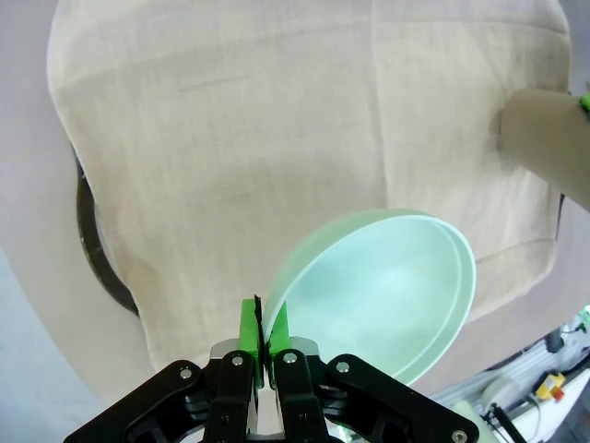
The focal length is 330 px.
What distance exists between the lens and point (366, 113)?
0.218 metres

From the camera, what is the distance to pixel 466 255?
14.6 centimetres

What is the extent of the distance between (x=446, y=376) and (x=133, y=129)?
16.48 inches

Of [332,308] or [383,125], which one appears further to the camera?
[383,125]

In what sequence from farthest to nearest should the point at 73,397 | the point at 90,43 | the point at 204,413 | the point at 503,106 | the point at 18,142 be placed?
the point at 73,397
the point at 503,106
the point at 18,142
the point at 90,43
the point at 204,413

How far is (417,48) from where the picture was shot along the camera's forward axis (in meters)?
0.204

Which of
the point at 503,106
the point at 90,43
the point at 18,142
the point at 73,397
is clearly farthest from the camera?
the point at 73,397

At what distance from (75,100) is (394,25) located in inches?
8.51

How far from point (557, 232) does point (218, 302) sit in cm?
34.6

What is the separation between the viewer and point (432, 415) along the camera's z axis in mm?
80

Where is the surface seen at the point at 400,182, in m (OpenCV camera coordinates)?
(0.085, -0.035, 0.241)

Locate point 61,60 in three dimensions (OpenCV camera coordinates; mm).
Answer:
(-139, -103, 153)

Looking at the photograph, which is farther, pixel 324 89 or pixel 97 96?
pixel 324 89

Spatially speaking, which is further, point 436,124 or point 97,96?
point 436,124

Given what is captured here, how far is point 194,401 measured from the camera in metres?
0.095

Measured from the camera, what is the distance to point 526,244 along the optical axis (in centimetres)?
28.1

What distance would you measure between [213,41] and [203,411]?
201mm

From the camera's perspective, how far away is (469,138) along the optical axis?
235 millimetres

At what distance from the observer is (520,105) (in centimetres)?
20.7

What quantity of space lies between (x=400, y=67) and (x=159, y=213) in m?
0.197

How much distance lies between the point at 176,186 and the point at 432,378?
0.355 m

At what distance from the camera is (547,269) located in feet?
0.921

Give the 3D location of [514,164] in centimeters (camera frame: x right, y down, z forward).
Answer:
(20.5, -5.8, 25.1)
